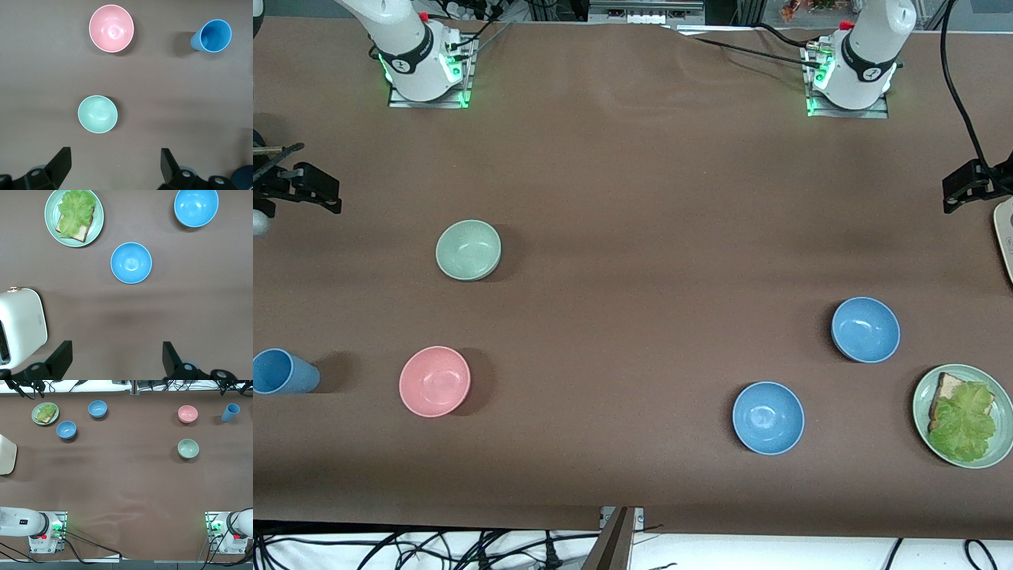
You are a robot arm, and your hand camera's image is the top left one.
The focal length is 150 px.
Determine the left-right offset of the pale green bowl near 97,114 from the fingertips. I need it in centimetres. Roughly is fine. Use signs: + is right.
-10
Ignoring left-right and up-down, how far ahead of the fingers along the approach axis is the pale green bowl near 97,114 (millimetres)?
396
